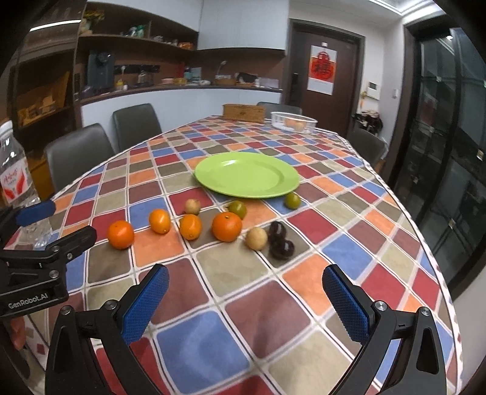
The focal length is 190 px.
the green plate at (240,174) camera range (cm): 40.0
the wicker box at (247,113) depth estimate (cm): 99.4
the tan fruit at (257,238) est. width (cm): 2.7
